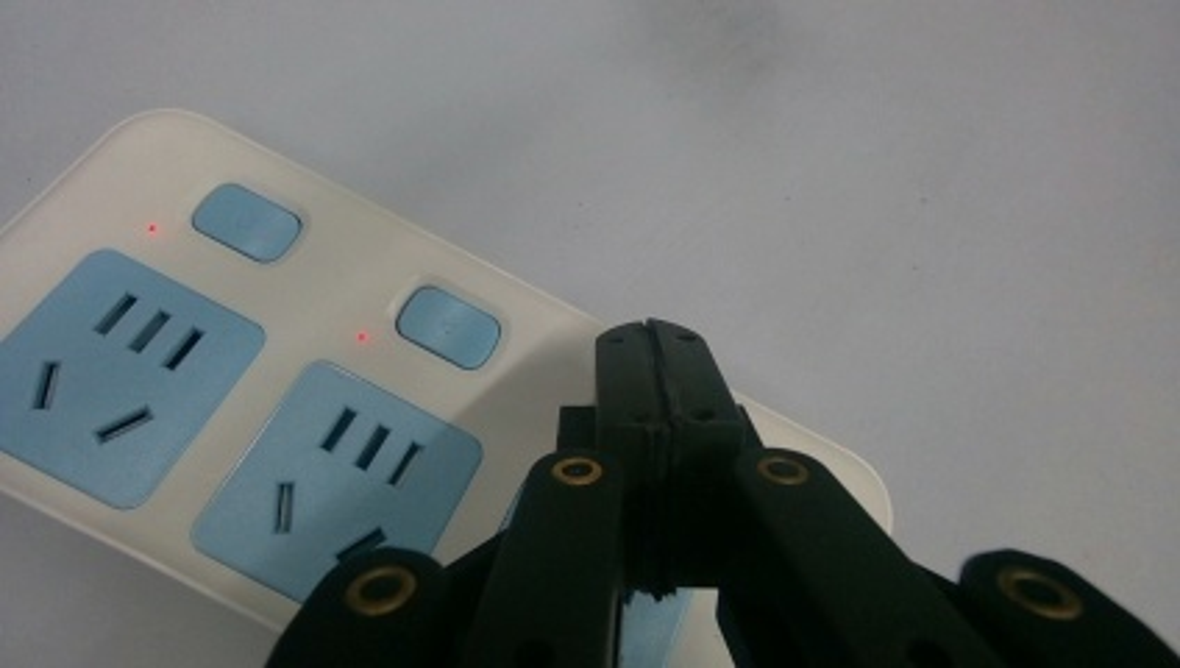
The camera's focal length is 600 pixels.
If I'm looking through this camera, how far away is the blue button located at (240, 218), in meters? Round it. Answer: 0.11 meters
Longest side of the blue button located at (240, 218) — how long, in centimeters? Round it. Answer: 2 centimeters
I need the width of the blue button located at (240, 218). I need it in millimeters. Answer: 11 millimeters
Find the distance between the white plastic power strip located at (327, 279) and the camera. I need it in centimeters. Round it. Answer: 11 centimeters
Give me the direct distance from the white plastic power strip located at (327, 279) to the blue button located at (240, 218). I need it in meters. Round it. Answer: 0.02 meters
